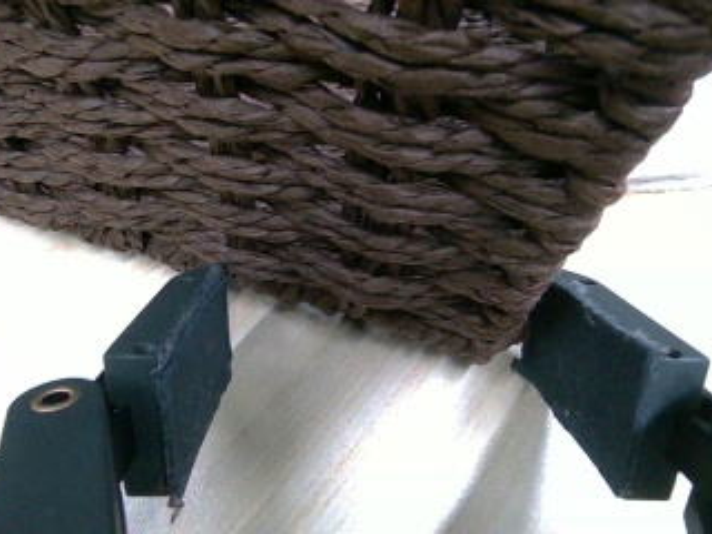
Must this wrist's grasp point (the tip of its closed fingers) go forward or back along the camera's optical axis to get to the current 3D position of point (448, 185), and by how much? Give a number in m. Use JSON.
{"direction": "back", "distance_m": 0.033}

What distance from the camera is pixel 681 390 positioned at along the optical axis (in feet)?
0.229

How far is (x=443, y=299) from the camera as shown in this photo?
97mm

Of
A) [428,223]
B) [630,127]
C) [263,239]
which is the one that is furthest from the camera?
[263,239]

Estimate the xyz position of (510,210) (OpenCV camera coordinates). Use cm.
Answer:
(2.4, -0.9, 7.6)

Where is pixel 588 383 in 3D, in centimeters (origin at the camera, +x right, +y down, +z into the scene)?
(3.9, 2.0, 8.3)

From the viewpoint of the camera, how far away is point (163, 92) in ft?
0.346

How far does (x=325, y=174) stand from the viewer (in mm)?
85

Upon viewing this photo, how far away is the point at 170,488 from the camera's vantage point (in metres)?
0.071

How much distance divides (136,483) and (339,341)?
0.229ft

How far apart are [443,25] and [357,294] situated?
55mm

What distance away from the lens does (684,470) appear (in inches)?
2.75

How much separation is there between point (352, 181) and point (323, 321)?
6.2 cm

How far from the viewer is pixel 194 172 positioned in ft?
0.387

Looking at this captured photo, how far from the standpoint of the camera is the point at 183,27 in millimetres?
91

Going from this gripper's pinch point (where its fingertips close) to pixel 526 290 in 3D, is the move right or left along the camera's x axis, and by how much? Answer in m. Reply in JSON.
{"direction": "right", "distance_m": 0.024}

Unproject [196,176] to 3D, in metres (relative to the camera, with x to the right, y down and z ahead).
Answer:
(-0.040, -0.023, 0.119)

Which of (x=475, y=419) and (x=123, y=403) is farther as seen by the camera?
(x=475, y=419)

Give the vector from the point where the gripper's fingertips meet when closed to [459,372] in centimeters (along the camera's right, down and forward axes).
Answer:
(2.1, 2.1, 1.4)

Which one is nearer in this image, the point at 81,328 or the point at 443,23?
the point at 443,23

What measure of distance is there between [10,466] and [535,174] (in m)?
0.078

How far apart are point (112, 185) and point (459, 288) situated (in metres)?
0.087

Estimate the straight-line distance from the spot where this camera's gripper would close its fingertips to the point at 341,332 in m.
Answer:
0.026

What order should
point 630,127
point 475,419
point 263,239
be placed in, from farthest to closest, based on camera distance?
point 475,419
point 263,239
point 630,127

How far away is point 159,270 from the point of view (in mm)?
156

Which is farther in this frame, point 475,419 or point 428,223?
point 475,419

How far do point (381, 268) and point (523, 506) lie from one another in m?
0.074
